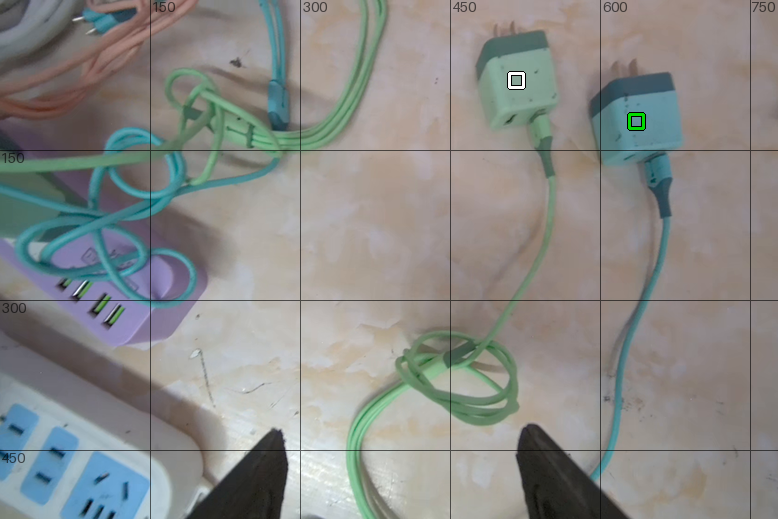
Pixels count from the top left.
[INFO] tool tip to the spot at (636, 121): 21.9cm
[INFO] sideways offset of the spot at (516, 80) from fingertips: right 7.3cm
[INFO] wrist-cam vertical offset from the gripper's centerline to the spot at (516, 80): up 9.6cm
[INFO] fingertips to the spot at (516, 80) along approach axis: 15.6cm
